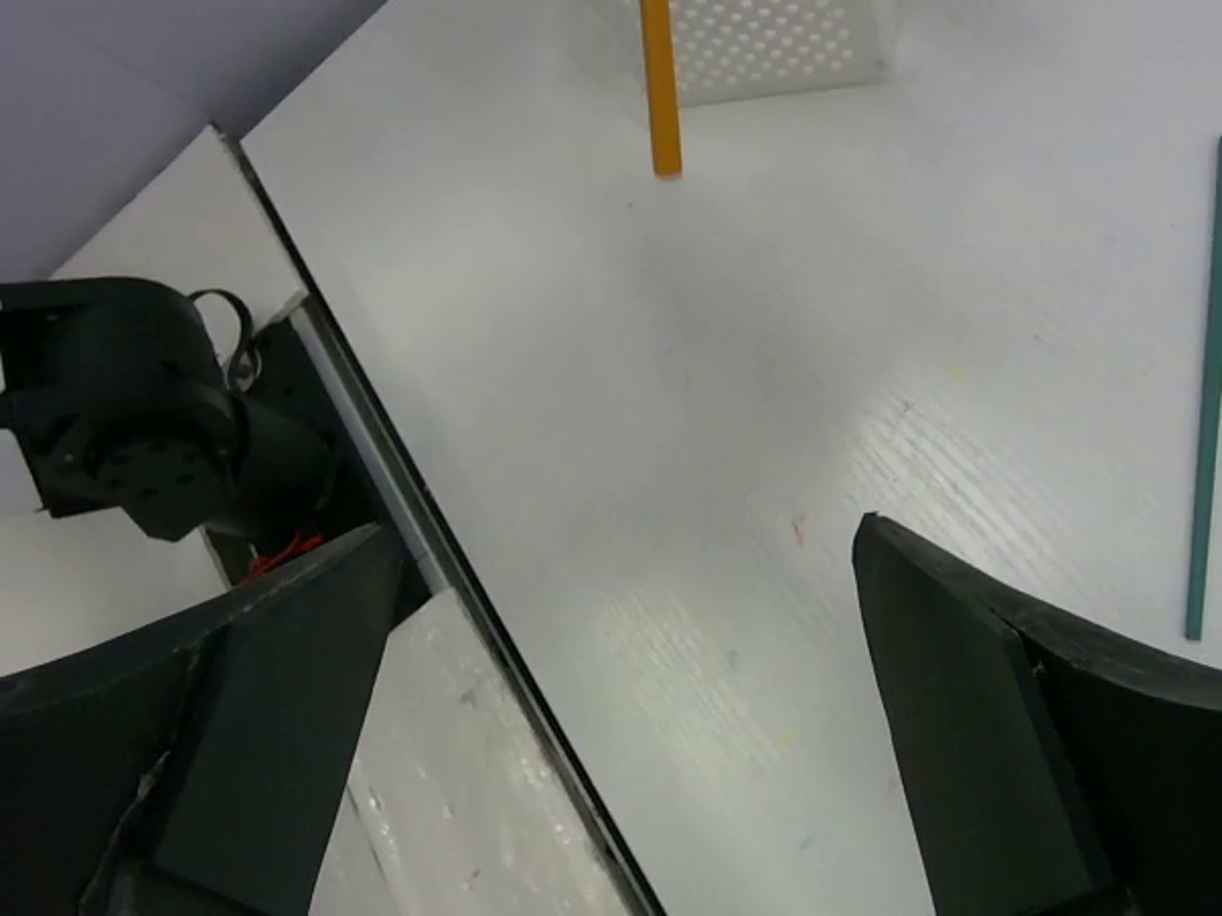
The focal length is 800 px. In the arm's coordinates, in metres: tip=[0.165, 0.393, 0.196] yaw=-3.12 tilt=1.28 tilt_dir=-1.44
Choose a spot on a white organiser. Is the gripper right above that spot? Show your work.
White organiser: pixel (773, 19)
Going straight down, the gripper lands at: (805, 650)
Gap right in the image ≈ 0.020 m (as if seen from straight overhead; perspective puts the point's pixel left of the landing spot)
Gap up in the image ≈ 0.247 m
Image right, in the arm's axes = (cos(yaw), sin(yaw)) = (cos(-3.12), sin(-3.12)) = (-1.000, -0.022)
Image up, in the arm's axes = (-sin(yaw), cos(yaw)) = (0.022, -1.000)
Move = gap right × image right + gap up × image up = 0.020 × (-1.000, -0.022) + 0.247 × (0.022, -1.000) = (-0.015, -0.247) m
Target = tip + move = (0.165, 0.393) + (-0.015, -0.247) = (0.150, 0.146) m
Distance to move = √((-0.015)² + (-0.247)²) = 0.247 m
Lined up (within 0.02 m)? 0.247 ≥ 0.02, so no
